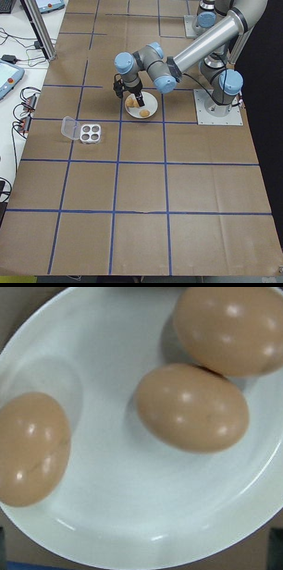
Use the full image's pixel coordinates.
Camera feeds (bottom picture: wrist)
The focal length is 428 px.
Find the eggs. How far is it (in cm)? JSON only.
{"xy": [193, 407], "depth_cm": 18.9}
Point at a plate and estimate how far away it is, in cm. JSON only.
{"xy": [273, 481], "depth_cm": 25.4}
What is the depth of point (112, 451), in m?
0.243
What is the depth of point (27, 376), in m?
0.214
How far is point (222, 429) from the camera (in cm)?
19.3
